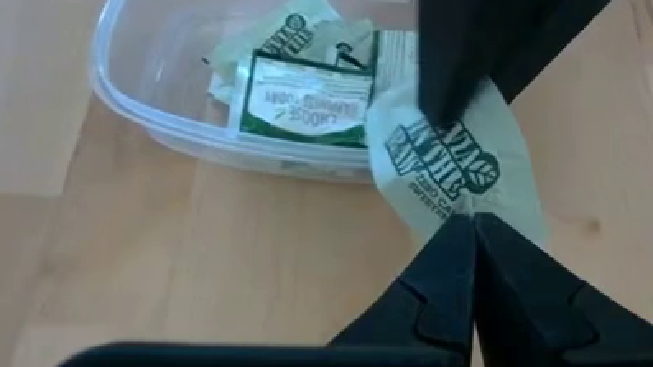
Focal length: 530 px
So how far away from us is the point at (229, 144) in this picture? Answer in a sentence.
The point at (229, 144) has a depth from the camera of 19.7 centimetres.
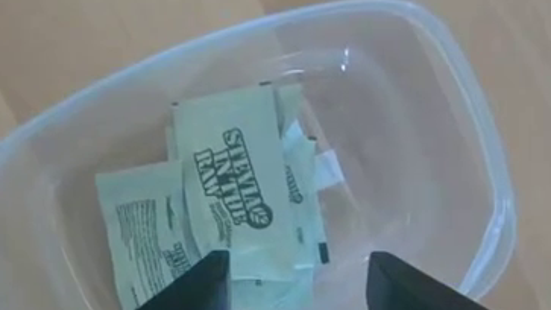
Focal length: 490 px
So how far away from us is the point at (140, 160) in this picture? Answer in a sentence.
The point at (140, 160) has a depth from the camera of 17.0 centimetres.
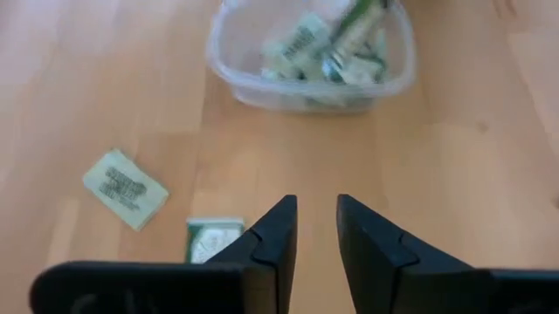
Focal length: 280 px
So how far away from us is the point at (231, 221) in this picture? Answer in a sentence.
The point at (231, 221) has a depth from the camera of 20.0 centimetres.
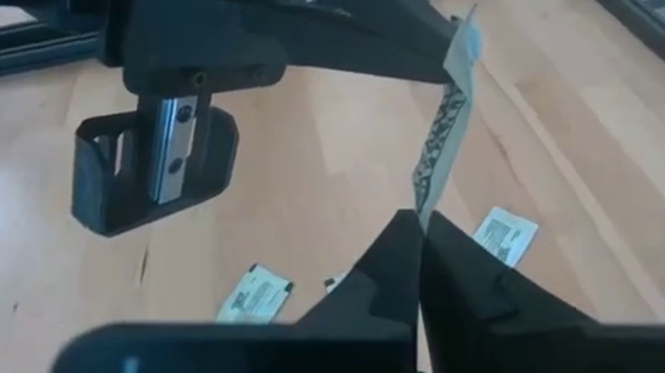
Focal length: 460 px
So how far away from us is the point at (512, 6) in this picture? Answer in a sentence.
The point at (512, 6) has a depth from the camera of 49.4 centimetres.
